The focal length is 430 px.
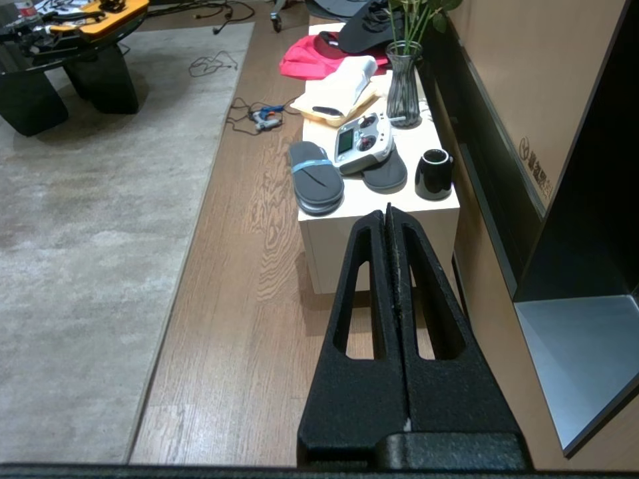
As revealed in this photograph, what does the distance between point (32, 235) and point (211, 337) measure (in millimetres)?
915

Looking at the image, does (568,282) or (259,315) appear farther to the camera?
(259,315)

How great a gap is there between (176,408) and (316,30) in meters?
1.449

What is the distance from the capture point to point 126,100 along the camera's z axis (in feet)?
7.161

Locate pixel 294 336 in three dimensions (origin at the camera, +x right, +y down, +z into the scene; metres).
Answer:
(-0.074, 0.280, 1.255)

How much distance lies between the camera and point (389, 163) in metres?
1.052

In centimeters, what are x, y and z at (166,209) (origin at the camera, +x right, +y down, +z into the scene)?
(-59.6, -12.0, 170.3)

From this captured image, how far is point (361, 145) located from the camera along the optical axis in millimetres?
1064

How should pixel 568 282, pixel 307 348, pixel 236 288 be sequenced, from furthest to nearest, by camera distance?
pixel 236 288 > pixel 307 348 > pixel 568 282

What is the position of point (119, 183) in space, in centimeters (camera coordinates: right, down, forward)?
(-83.6, -23.5, 184.2)

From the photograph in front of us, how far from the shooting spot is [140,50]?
8.964ft

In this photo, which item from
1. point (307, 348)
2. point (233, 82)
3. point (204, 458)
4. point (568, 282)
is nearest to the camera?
point (568, 282)

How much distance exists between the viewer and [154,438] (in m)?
1.112

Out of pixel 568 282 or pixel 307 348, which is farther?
pixel 307 348

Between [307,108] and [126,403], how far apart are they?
953 mm

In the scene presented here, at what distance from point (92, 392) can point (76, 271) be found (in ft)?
1.614

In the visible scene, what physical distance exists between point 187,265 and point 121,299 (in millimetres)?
228

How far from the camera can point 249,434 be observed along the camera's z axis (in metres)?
1.084

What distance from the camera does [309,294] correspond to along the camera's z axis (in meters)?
1.352

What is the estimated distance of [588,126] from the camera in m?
0.578

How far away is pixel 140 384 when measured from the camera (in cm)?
121.4

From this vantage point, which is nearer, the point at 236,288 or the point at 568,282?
the point at 568,282

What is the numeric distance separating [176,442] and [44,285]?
0.788 m
